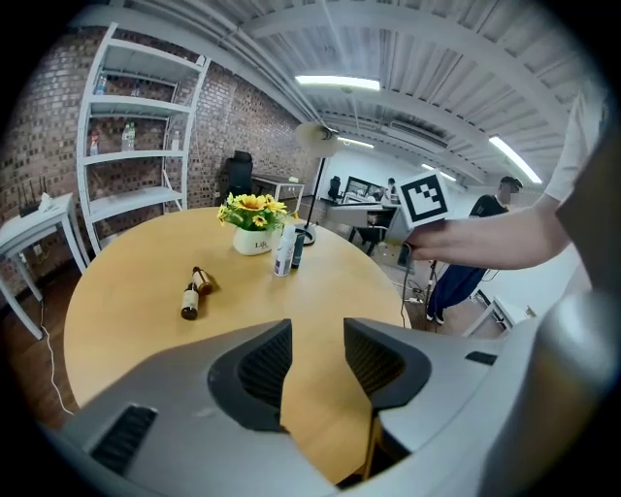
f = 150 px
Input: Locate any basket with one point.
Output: I can't spot any basket.
Input: How far away from the viewer does the point at (x=196, y=296) sit?
Output: 9in
Input: For this image, determine the depth of the point at (x=225, y=287).
Output: 12in
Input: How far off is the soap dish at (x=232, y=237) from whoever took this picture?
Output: This photo doesn't show any soap dish.
Input: Any brown bottles in view?
Output: yep
